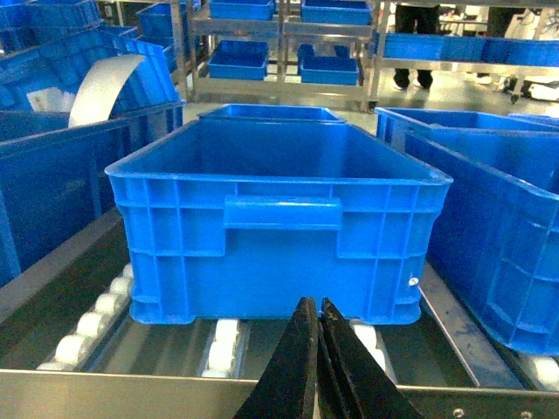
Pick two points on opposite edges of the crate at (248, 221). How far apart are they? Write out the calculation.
Real span ≈ 28.9 cm
Edge pixels: (125, 221), (432, 221)
Span in the image = 432 − 125 = 307 px
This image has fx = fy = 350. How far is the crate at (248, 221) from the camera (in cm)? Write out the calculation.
Distance = focal length × real span ÷ span in the image = 350 × 28.9 ÷ 307 = 32.9 cm
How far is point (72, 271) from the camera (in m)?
0.440
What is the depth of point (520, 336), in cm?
34.6
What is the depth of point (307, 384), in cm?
6.5
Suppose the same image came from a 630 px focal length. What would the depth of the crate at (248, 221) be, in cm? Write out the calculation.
Distance = focal length × real span ÷ span in the image = 630 × 28.9 ÷ 307 = 59.3 cm
